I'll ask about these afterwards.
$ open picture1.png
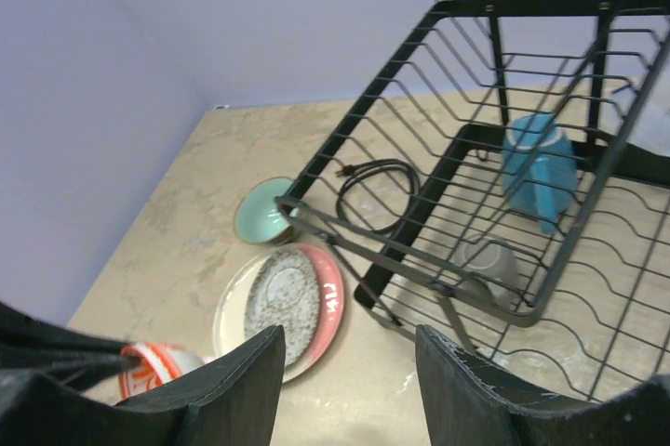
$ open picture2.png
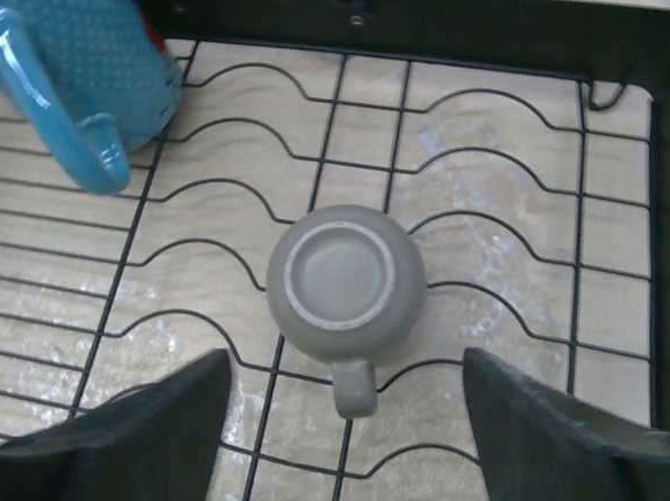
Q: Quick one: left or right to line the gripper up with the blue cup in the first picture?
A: right
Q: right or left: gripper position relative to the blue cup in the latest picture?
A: right
